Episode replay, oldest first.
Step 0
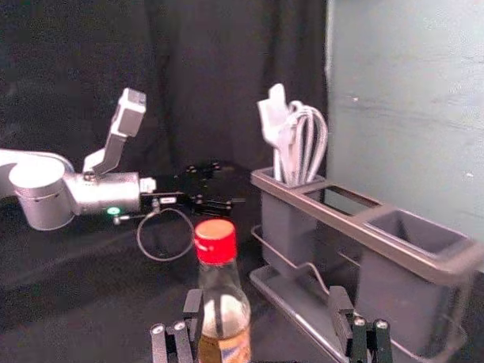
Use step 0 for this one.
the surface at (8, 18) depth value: 25 inches.
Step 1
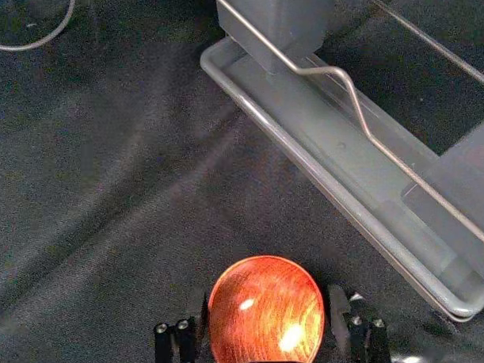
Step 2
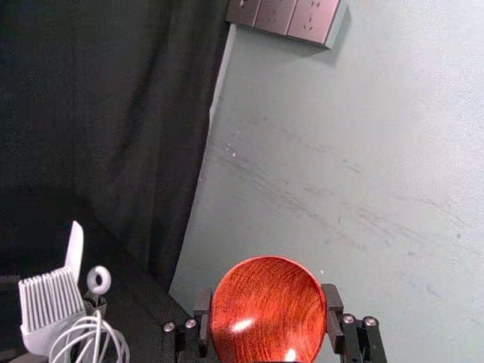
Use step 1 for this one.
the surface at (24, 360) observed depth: 7 inches.
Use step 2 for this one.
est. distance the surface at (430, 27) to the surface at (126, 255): 27 inches.
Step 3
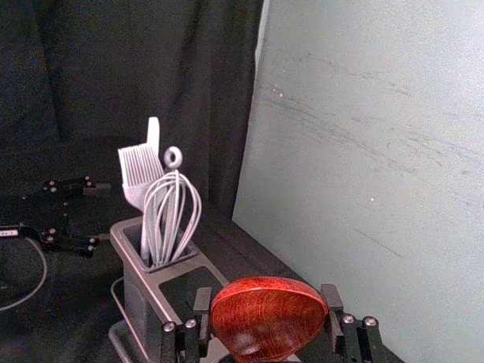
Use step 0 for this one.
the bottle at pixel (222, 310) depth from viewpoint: 9 inches.
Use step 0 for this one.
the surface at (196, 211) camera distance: 18 inches.
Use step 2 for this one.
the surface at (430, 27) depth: 20 inches.
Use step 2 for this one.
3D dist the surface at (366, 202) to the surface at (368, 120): 6 inches.
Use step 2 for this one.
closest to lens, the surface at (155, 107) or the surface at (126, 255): The surface at (126, 255).
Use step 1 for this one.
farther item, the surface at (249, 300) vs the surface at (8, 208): The surface at (8, 208).
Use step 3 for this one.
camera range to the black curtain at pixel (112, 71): 29 inches.
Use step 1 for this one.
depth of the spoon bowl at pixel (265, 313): 7 inches.
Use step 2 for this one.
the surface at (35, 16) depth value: 22 inches.
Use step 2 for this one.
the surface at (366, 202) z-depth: 24 inches.
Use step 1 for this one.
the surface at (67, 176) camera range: 9 inches.
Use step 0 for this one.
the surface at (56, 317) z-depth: 15 inches.
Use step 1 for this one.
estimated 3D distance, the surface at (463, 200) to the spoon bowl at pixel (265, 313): 4 inches.
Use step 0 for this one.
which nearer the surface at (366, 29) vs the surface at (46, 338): The surface at (46, 338).
